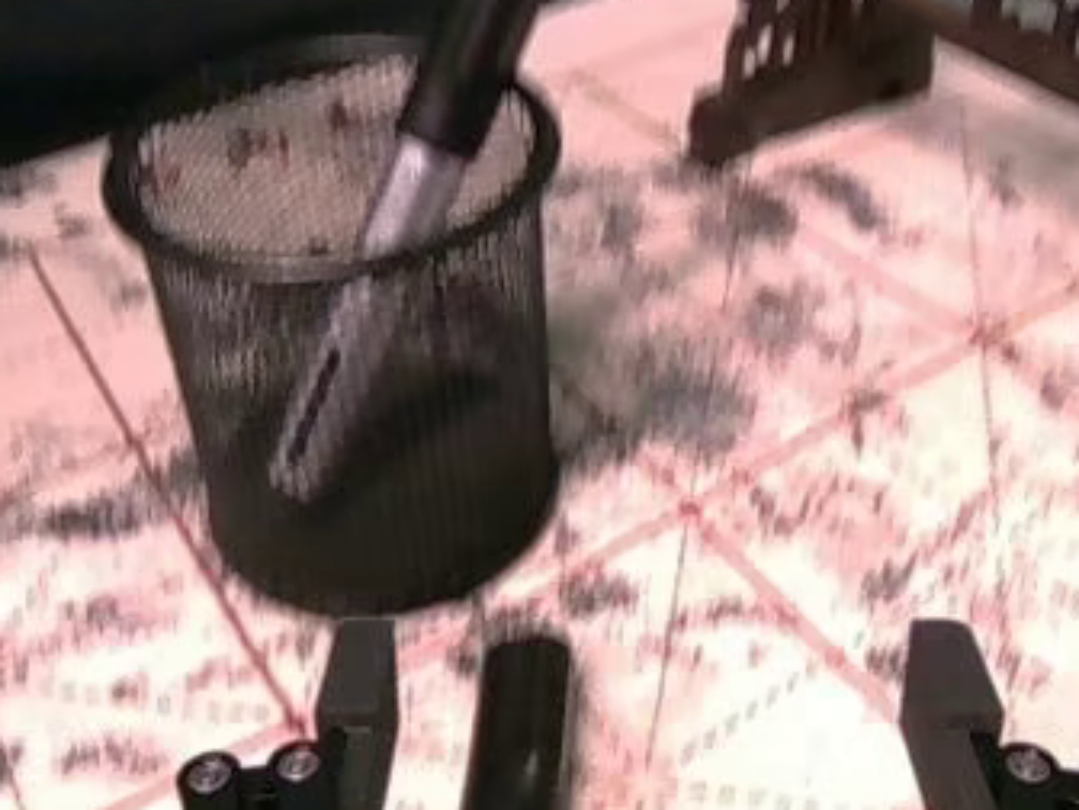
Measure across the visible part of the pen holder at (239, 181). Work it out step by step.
Physical size ≈ 12.5 cm
Opposite edges: (330, 40), (330, 612)
Size in pixels = 612 - 40 = 572 px
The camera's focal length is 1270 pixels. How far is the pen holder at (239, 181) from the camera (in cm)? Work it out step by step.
Depth = focal length × physical size / size in pixels = 1270 × 12.5 / 572 = 27.8 cm
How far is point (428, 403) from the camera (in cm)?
24.4
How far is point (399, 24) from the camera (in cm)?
51.1
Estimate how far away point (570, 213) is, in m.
0.396
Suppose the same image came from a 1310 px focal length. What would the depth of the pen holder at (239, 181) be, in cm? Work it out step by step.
Depth = focal length × physical size / size in pixels = 1310 × 12.5 / 572 = 28.6 cm
